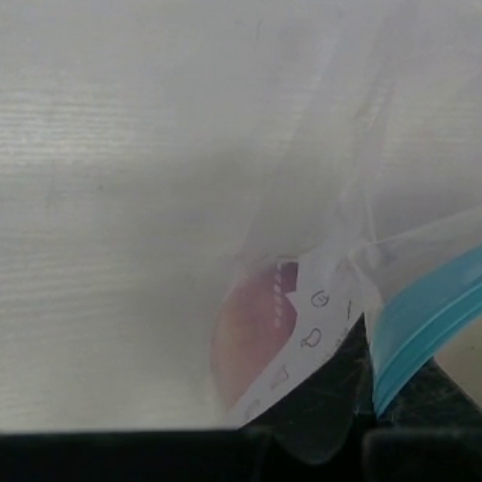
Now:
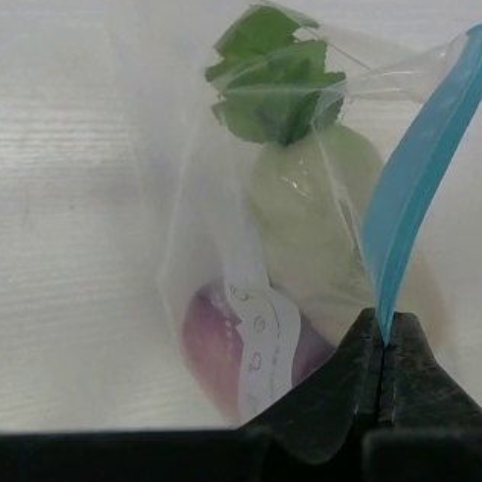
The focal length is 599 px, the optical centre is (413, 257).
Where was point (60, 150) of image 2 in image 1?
[89, 125]
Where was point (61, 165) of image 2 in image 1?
[91, 141]
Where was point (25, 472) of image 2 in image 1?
on the gripper
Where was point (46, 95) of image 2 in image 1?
[77, 65]
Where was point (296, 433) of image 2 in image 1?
on the gripper
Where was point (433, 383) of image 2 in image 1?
on the gripper
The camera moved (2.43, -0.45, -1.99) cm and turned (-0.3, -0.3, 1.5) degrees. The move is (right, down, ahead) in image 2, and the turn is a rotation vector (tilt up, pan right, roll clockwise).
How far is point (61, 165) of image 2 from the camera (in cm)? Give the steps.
In image 1: (91, 141)
Lens distortion: small
Corrected for the turn = (91, 141) rotated by (0.3, 0.3, -1.5) degrees = (92, 146)
Shift in x = 92 - 61 = 31 px
Pixels from centre = 92 - 413 = -321 px
Depth = (focal length * move right - pixels from centre * move ahead) / shift = (599 * 2.43 - (-321) * (-1.99)) / 31 = (1455.57 - 638.79) / 31 = 816.78 / 31 = 26.3 cm
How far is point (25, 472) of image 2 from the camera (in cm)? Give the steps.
In image 1: it moves with the camera, so can't triangulate
Estimated depth: about 3.3 cm
